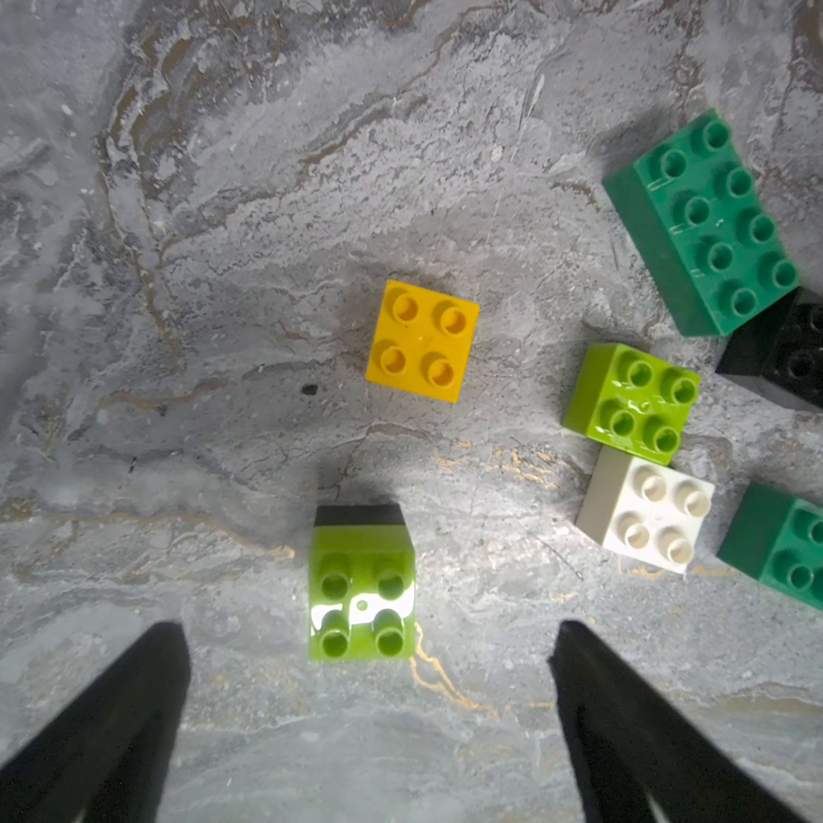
<question>How far is it, along the gripper's heading, from the fingertips to the white brick at pixel (645, 509), in mm? Digits only.</question>
<answer>64</answer>
<question>Tell me the horizontal and vertical moves to align the end effector with the black brick at pixel (799, 349). In mm, please.</question>
<answer>144 to the right and 30 up</answer>
<question>The lone yellow brick at pixel (424, 340) relative to the end effector axis, up/down, as seen from the wrist camera, in mm?</question>
<answer>34 up</answer>
<question>From the wrist camera's point of view, how high or low is the lime brick at pixel (630, 402) relative to the gripper's aim, in mm?</question>
<answer>15 up</answer>
